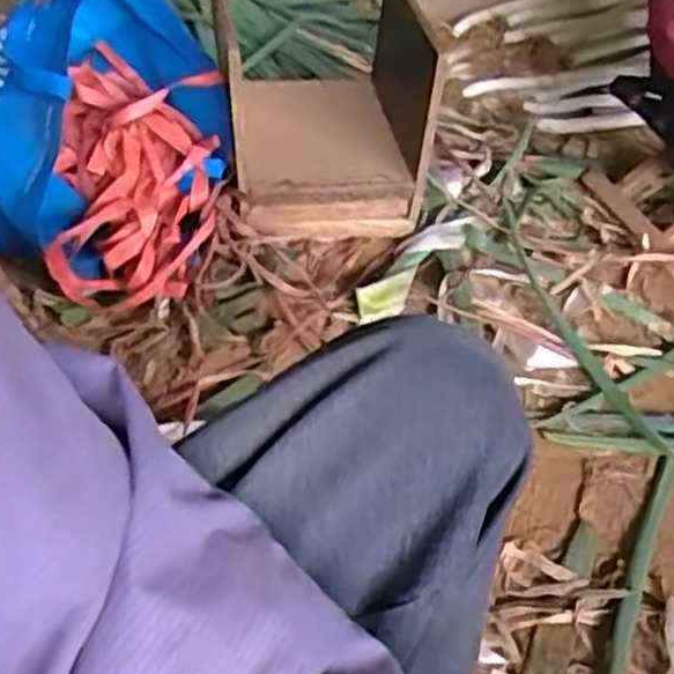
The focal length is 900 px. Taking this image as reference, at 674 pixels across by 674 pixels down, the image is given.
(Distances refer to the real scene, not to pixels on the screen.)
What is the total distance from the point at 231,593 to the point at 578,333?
0.829 metres

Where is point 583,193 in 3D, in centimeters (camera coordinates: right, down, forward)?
(36.4, -21.2, 131.2)

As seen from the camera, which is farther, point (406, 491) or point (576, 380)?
point (576, 380)

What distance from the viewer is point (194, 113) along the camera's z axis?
1130mm

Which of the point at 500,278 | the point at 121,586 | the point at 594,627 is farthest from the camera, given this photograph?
the point at 500,278

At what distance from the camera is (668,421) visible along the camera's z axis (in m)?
0.984

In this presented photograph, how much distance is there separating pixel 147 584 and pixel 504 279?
0.901 m

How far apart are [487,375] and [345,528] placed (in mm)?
92

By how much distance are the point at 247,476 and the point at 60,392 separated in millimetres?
112

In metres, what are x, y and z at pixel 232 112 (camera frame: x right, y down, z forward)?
(-0.123, -0.267, 1.077)

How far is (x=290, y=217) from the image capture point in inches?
45.21

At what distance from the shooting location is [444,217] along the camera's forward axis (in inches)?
47.51

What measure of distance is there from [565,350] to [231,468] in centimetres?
72.9

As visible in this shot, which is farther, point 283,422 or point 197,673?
point 283,422

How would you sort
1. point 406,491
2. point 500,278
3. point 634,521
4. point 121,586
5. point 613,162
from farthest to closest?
point 613,162 → point 500,278 → point 634,521 → point 406,491 → point 121,586

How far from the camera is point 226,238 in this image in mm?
1089

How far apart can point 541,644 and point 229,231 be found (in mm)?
588

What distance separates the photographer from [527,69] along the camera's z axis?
1525 millimetres

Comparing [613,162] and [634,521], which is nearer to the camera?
[634,521]

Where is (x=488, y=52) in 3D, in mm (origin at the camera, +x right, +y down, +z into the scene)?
(256, -480, 1506)

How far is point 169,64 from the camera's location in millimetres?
1157

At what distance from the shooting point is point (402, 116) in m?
1.217

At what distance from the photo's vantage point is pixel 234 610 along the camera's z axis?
1.004ft
